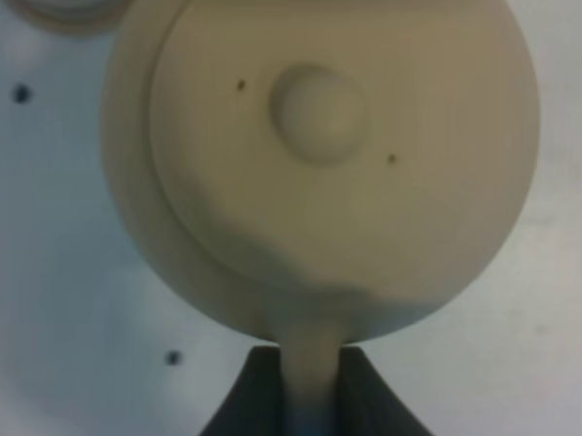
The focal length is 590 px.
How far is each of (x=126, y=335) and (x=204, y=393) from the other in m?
0.042

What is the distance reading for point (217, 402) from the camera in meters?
0.258

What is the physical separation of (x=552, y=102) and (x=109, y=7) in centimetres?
17.3

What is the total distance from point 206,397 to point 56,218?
0.324 ft

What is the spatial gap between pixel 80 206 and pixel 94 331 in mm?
54

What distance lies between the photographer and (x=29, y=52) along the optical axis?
23.3 centimetres

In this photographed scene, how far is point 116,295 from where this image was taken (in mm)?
250

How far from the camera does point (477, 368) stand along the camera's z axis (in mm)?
250

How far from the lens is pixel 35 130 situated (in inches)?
9.40

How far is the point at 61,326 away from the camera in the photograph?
0.835 feet

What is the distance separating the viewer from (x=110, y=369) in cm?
25.7

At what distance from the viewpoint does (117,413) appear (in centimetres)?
26.1

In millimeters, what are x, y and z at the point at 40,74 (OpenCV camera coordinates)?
(-99, -57, 234)

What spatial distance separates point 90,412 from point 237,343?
73 mm

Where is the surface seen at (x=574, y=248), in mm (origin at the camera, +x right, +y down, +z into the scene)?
(113, 12, 239)

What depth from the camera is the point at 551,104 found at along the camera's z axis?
8.99 inches

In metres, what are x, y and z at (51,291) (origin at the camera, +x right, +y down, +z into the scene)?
(-0.101, 0.031, 0.251)

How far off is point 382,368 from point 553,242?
0.086 meters
